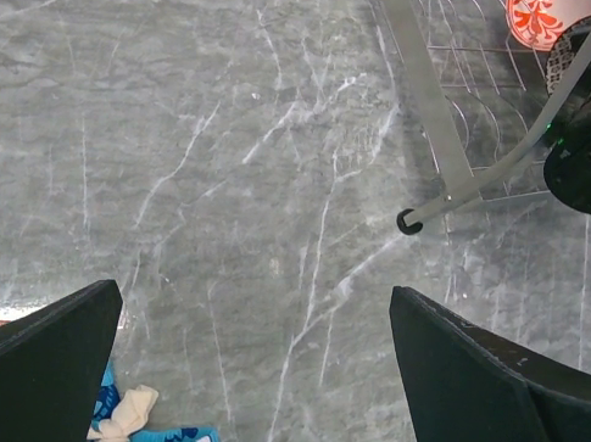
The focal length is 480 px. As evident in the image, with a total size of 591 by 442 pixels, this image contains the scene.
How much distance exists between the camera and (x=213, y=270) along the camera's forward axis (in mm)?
352

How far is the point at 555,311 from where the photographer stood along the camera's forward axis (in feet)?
1.538

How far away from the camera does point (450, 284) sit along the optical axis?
43.2 centimetres

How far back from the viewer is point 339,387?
14.19 inches

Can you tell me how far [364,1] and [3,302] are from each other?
437mm

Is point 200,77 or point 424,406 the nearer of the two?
point 424,406

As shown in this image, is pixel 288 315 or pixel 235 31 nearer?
pixel 288 315

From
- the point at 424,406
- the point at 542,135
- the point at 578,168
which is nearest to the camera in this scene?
the point at 424,406

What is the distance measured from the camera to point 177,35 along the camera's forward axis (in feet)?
1.331

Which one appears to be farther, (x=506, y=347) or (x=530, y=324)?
(x=530, y=324)

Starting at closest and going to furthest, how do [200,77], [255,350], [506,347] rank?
1. [506,347]
2. [255,350]
3. [200,77]

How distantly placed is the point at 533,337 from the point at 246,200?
0.972 feet

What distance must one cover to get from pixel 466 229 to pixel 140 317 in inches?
12.08

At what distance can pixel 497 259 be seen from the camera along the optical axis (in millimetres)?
462

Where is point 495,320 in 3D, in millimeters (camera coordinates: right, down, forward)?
(181, 91, 438)

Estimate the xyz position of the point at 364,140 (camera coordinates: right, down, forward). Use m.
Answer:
(0.064, -0.074, 0.447)

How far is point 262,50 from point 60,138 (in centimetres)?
19.4

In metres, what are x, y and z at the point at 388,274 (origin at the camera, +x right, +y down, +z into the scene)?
(0.079, 0.046, 0.410)

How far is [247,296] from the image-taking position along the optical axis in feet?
1.168

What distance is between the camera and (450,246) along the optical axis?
44.5 centimetres

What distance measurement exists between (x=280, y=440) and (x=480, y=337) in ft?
0.883

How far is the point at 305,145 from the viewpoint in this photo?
420mm

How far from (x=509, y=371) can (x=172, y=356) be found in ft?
0.910
